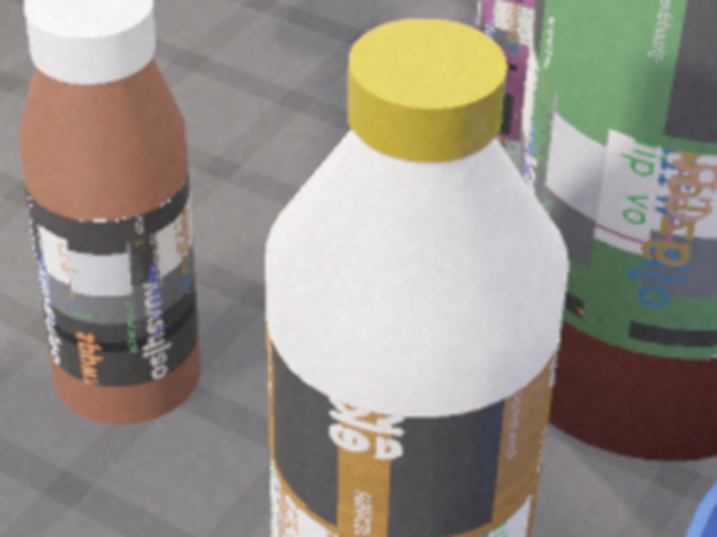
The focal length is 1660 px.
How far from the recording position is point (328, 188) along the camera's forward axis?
1.090 feet

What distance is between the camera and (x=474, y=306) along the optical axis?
326 mm

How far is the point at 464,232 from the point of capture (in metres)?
0.323

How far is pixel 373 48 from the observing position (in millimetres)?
321

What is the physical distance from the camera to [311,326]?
332 mm

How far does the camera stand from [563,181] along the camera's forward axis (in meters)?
0.416

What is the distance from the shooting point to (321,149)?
1.840 ft

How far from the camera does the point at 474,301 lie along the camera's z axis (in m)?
0.326

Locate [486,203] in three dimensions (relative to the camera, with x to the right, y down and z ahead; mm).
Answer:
(25, -13, 325)

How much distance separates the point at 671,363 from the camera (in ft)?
1.418
